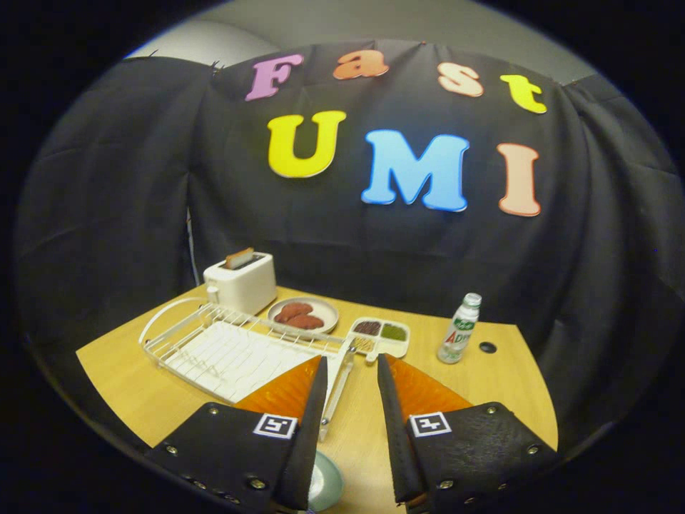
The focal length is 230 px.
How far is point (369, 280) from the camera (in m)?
0.830
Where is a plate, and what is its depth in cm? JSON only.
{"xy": [322, 309], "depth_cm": 68.8}
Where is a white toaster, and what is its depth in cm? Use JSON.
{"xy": [246, 284], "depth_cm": 56.7}
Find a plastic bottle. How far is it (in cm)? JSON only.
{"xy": [465, 318], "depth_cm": 42.6}
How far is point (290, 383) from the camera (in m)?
0.101
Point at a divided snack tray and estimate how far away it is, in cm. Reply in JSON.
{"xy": [369, 343], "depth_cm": 53.6}
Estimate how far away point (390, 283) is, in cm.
81.4
